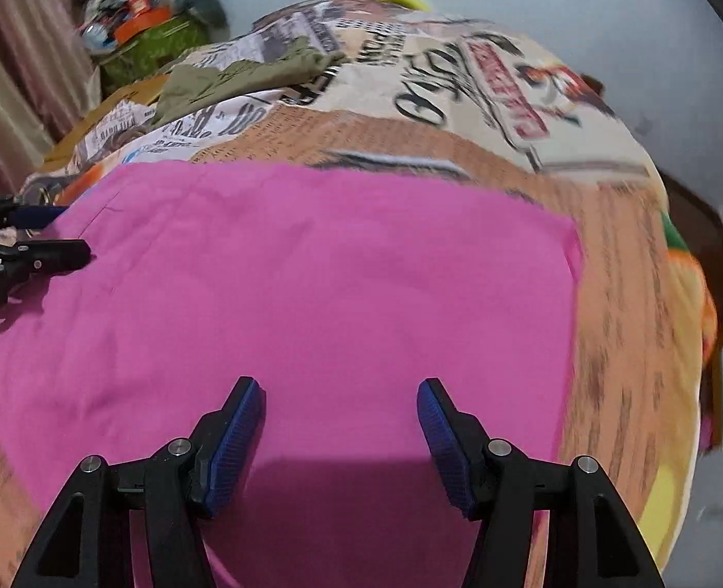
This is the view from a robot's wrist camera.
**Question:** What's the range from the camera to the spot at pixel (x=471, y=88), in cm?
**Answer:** 31.8 cm.

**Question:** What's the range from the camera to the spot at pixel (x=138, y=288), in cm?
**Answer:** 12.9 cm.

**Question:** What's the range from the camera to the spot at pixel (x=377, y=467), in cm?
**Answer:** 9.9 cm.

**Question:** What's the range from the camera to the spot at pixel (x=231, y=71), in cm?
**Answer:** 38.8 cm.

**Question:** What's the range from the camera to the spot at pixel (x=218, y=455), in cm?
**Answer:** 6.8 cm.

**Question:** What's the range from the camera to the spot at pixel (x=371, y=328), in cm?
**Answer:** 13.1 cm.

